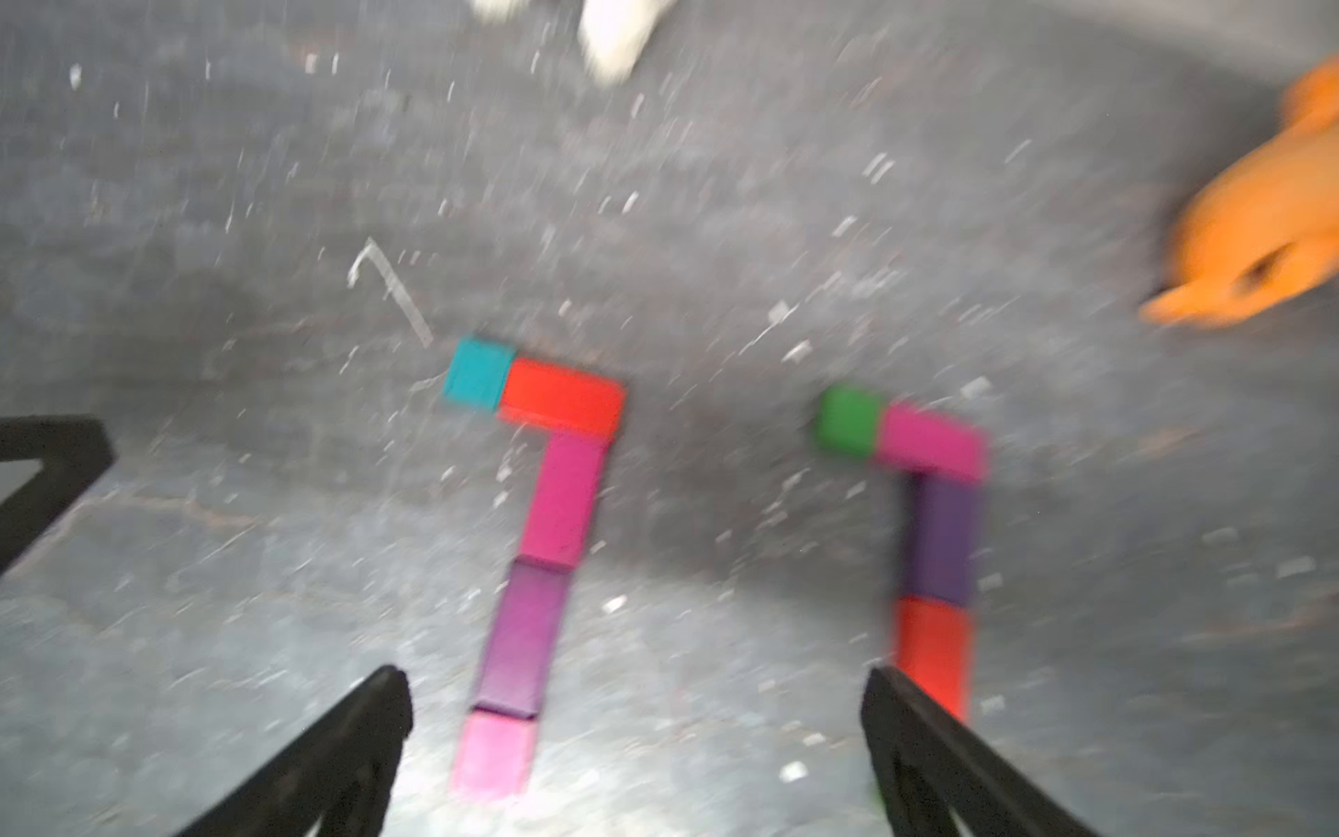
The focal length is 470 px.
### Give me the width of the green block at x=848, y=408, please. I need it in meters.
I'd put it at 0.033 m.

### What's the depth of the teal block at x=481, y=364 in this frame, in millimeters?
241 mm or so.

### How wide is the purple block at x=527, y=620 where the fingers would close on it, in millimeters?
30 mm wide.

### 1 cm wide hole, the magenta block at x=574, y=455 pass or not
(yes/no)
no

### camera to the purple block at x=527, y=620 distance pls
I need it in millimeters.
I'd estimate 218 mm.

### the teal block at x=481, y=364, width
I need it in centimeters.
It's about 2.9 cm across.

